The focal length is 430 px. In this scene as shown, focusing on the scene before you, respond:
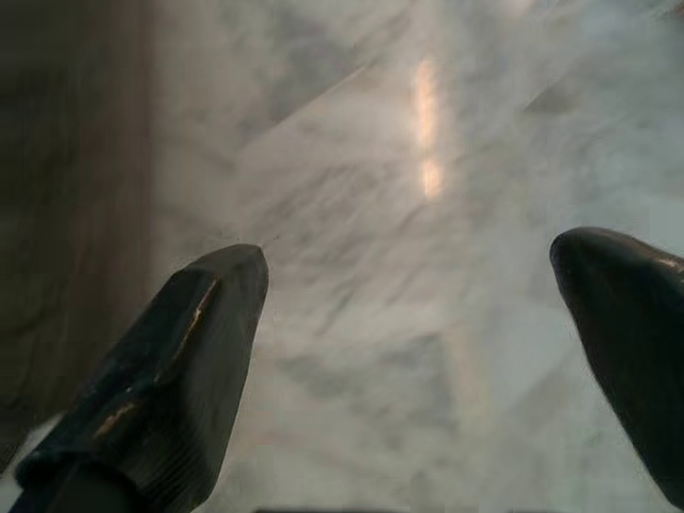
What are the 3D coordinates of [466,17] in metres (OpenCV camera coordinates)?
(0.275, -0.502, 0.947)

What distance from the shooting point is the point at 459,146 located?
2.827 feet

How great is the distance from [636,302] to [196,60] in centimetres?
88.9

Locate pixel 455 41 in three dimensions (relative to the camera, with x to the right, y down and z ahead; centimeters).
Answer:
(24.4, -43.9, 92.2)

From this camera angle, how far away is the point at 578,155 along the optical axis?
0.940 meters

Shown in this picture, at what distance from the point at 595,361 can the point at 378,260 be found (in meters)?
0.676

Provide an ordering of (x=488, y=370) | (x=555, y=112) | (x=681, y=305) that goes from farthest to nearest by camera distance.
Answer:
(x=555, y=112) → (x=488, y=370) → (x=681, y=305)

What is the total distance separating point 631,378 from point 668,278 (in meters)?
0.020

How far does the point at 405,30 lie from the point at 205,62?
41.0 centimetres

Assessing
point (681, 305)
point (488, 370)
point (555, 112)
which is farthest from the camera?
point (555, 112)

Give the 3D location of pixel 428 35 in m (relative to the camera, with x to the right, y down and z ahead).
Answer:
(0.182, -0.443, 0.906)

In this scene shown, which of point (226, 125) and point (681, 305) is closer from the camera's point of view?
point (681, 305)

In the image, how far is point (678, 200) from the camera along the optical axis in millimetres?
1000

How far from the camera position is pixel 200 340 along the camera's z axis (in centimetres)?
6.3

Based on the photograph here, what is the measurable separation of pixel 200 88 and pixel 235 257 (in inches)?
32.35

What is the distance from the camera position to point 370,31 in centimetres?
87.7

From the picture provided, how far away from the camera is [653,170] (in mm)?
1001

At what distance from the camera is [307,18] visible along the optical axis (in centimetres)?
85.7

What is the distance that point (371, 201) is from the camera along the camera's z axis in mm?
797

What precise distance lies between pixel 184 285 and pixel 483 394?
2.628 feet

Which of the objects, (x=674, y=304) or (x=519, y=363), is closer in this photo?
(x=674, y=304)

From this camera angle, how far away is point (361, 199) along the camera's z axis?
794mm

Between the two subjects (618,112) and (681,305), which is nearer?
(681,305)
